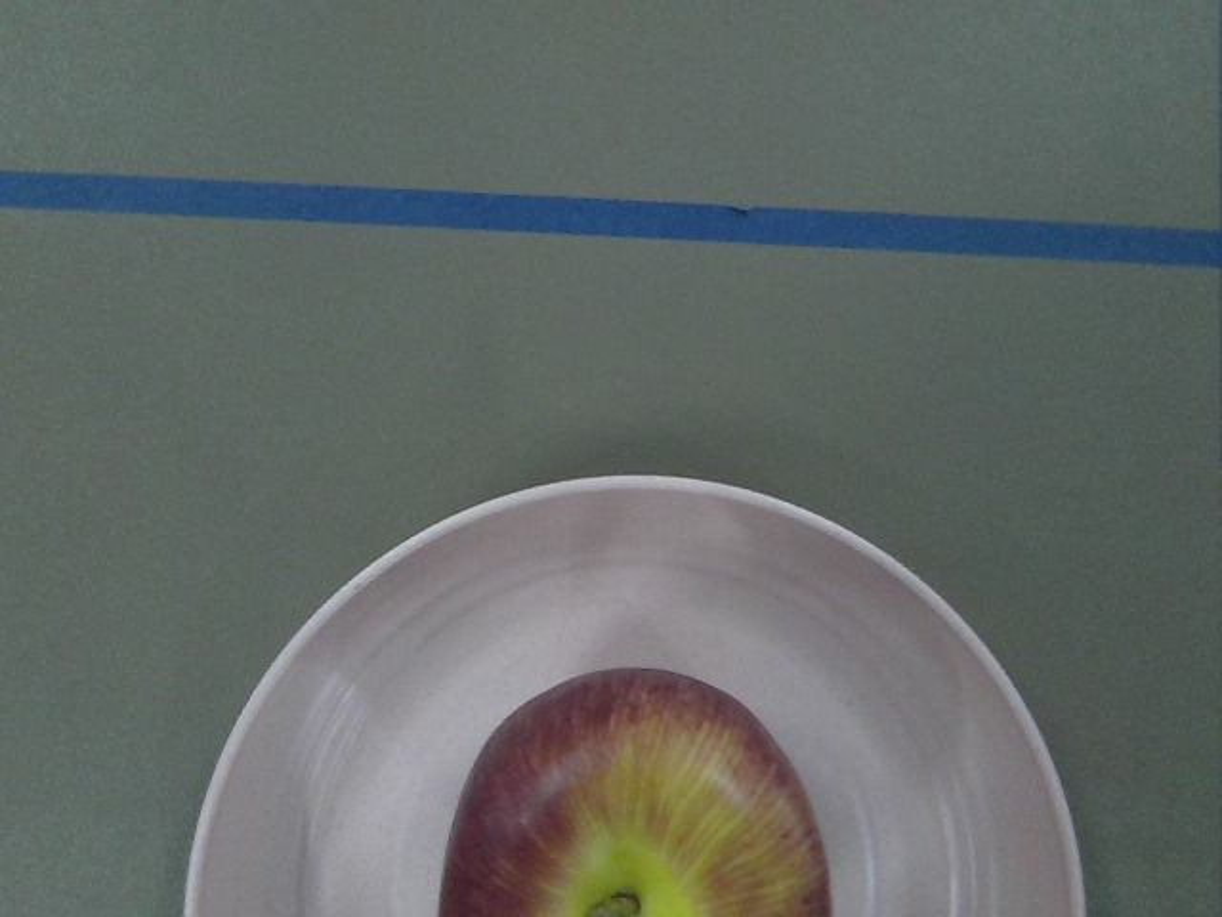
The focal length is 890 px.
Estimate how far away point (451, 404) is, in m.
0.232
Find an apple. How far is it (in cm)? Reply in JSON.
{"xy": [631, 793], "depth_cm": 15.8}
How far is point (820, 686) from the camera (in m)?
0.220
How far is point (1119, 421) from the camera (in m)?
0.232
